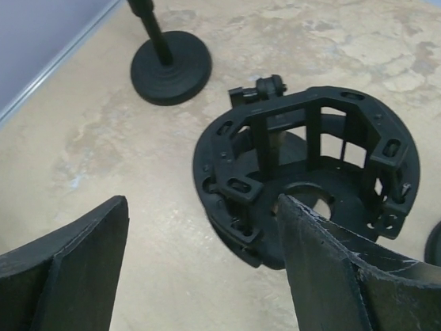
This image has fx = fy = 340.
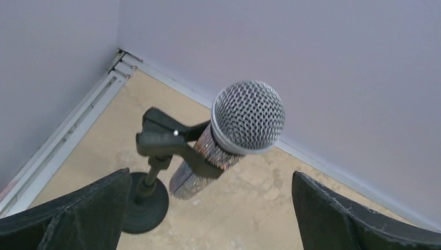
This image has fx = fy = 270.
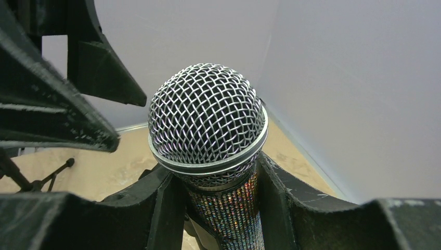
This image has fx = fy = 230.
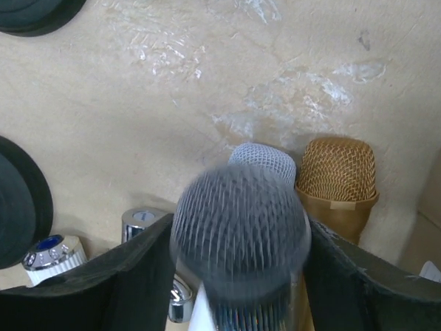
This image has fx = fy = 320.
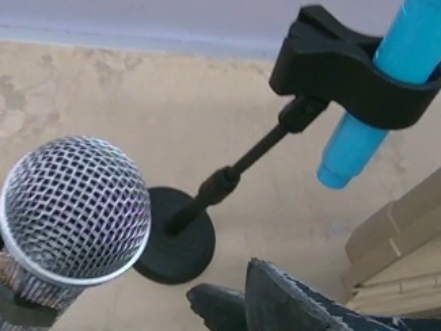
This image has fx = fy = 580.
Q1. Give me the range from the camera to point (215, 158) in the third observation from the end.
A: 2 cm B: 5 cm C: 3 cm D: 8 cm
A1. D: 8 cm

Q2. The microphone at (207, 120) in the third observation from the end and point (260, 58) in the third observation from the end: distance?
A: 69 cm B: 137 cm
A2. A: 69 cm

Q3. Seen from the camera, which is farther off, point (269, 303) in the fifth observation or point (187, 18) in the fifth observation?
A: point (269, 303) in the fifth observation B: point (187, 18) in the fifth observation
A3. B: point (187, 18) in the fifth observation

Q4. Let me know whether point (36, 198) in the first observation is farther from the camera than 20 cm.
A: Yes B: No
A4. A: Yes

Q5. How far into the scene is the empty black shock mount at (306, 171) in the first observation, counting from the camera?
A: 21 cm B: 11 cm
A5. A: 21 cm

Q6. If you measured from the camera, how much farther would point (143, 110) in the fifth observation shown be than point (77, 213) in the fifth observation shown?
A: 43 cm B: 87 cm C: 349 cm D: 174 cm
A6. A: 43 cm

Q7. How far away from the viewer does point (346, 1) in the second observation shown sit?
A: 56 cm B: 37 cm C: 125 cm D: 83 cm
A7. B: 37 cm

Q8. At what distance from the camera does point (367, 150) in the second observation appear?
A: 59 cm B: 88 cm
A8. A: 59 cm

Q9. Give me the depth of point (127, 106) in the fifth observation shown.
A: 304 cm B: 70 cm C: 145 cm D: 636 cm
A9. B: 70 cm

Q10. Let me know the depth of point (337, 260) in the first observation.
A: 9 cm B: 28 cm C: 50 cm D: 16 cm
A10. A: 9 cm

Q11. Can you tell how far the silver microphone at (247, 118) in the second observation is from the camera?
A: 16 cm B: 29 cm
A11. A: 16 cm

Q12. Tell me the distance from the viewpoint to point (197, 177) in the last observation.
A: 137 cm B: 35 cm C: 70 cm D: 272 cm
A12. C: 70 cm

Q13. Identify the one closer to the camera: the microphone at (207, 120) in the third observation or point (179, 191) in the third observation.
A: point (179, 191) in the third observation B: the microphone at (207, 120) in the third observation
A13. B: the microphone at (207, 120) in the third observation

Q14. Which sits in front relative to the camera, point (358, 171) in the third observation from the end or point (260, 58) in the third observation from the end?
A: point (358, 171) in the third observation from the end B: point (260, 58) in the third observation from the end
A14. A: point (358, 171) in the third observation from the end

